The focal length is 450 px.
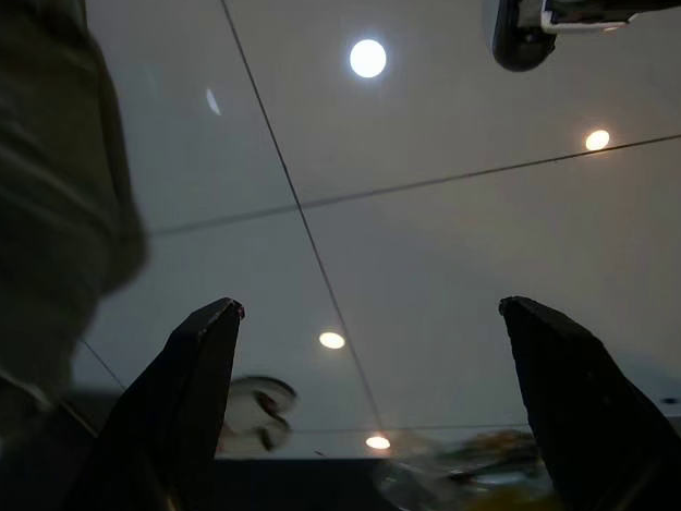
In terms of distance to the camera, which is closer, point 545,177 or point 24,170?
point 24,170

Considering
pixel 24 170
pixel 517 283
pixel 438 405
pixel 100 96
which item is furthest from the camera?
pixel 438 405

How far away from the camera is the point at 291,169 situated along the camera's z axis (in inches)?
24.91

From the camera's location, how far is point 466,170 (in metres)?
0.60

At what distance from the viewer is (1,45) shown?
1.544 feet

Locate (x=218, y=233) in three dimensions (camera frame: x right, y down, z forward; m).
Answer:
(-0.200, -0.036, 0.721)

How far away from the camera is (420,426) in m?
0.98

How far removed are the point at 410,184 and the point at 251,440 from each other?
706 millimetres

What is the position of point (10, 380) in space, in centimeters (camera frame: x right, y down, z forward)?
(-39.2, 14.9, 51.7)

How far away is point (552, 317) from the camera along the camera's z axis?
0.309 feet

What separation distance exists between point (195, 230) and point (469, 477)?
31.43 inches

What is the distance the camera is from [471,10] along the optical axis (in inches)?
19.17

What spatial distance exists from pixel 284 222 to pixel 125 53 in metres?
0.31

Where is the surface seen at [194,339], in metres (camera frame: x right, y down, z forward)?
(-0.028, 0.016, 0.084)

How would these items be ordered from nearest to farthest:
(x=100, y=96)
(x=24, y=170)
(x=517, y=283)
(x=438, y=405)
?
(x=24, y=170), (x=100, y=96), (x=517, y=283), (x=438, y=405)

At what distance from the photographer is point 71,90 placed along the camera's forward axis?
1.712 feet

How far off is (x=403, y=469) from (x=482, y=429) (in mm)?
202

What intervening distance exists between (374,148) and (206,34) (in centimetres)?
25.4

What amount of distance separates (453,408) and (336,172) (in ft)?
1.93

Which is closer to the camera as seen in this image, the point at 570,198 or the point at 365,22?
the point at 365,22

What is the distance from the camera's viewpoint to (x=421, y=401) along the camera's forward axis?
3.024 feet

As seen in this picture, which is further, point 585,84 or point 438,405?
point 438,405

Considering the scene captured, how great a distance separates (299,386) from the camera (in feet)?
3.08
